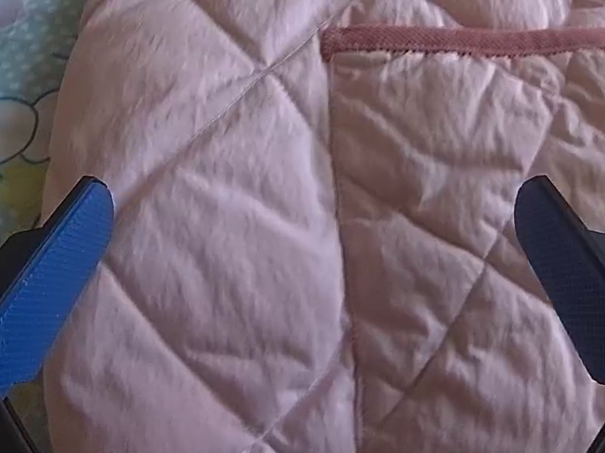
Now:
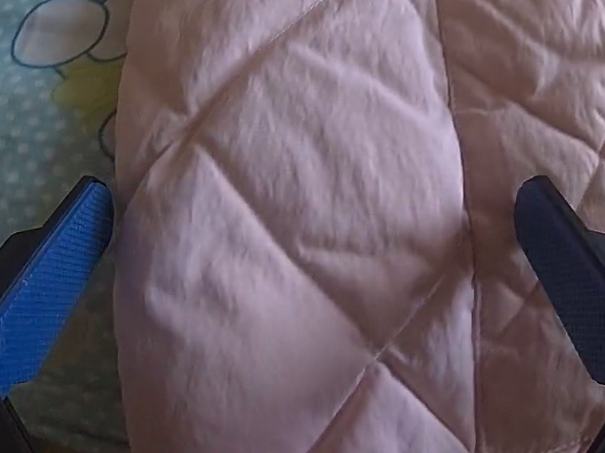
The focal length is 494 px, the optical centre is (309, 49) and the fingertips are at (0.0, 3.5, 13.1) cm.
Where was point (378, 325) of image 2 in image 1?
[258, 413]
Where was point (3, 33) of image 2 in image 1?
out of view
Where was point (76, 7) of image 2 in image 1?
[9, 110]
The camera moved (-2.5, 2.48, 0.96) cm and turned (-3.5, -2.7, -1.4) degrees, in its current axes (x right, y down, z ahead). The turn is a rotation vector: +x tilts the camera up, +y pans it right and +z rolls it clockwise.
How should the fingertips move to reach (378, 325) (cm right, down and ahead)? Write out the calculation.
Match in image 1: (258, 413)
Lens distortion: too large to triangulate
Depth ≈ 9.3 cm
Right of the camera ≈ 1.5 cm
Down from the camera ≈ 5.9 cm
Offset = (right, down, depth) − fingertips = (1.5, 5.9, 9.3) − (0.0, 3.5, 13.1) = (1.5, 2.4, -3.8) cm
Between the fingers? maybe
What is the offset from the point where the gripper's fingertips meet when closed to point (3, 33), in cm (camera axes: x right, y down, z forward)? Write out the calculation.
Match in image 1: out of view, so can't triangulate
Depth ≈ 15.0 cm
Right of the camera ≈ -10.8 cm
Down from the camera ≈ -0.6 cm
Offset = (right, down, depth) − fingertips = (-10.8, -0.6, 15.0) − (0.0, 3.5, 13.1) = (-10.8, -4.1, 1.9) cm
Between the fingers? no
